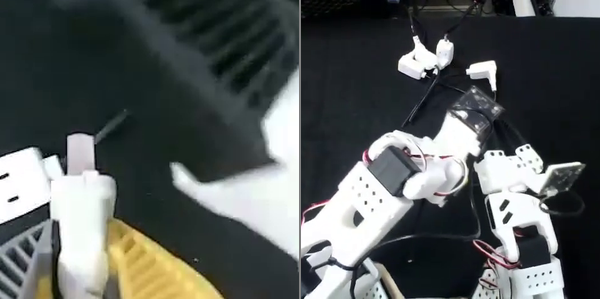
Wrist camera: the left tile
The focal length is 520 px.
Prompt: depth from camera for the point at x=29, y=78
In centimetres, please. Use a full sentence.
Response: The estimated depth of the point at x=29, y=78 from the camera is 27.0 centimetres.

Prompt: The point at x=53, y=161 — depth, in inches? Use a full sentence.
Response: In camera coordinates, the point at x=53, y=161 has a depth of 10.2 inches.

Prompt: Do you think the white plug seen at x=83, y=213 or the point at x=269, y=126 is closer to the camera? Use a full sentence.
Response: Checking the white plug seen at x=83, y=213 against the point at x=269, y=126, the one with less depth is the point at x=269, y=126.

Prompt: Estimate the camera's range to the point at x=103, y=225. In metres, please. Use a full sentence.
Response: The point at x=103, y=225 sits 0.126 metres from the camera.

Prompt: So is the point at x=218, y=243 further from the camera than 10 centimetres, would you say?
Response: Yes.

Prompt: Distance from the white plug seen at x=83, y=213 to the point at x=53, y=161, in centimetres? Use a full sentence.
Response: Measured point to point, the point at x=53, y=161 and the white plug seen at x=83, y=213 are 13.9 centimetres apart.

